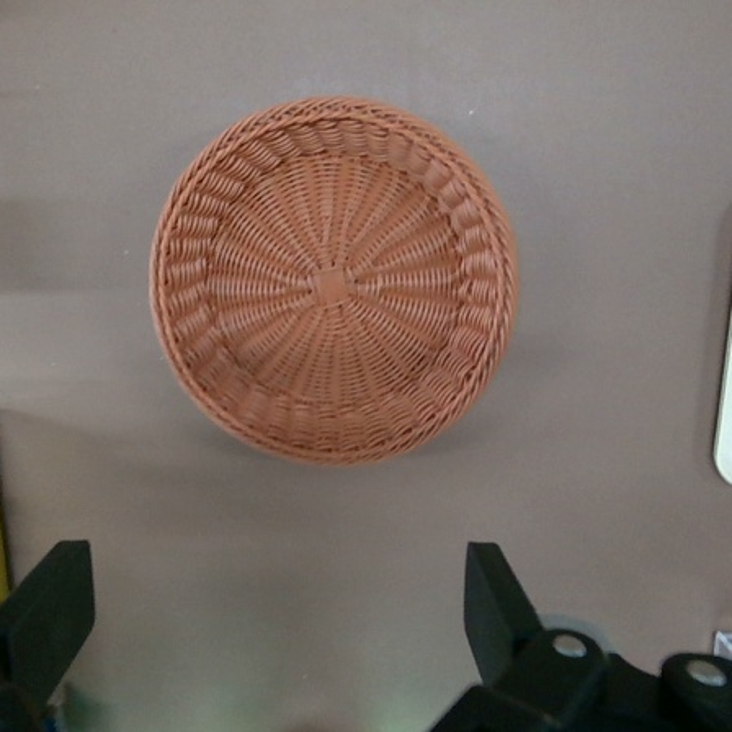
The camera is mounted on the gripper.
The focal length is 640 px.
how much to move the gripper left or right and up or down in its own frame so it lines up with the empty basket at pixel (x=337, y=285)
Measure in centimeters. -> 2.0 cm to the right, then 4.2 cm up
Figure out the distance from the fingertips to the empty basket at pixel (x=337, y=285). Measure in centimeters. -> 39.6 cm
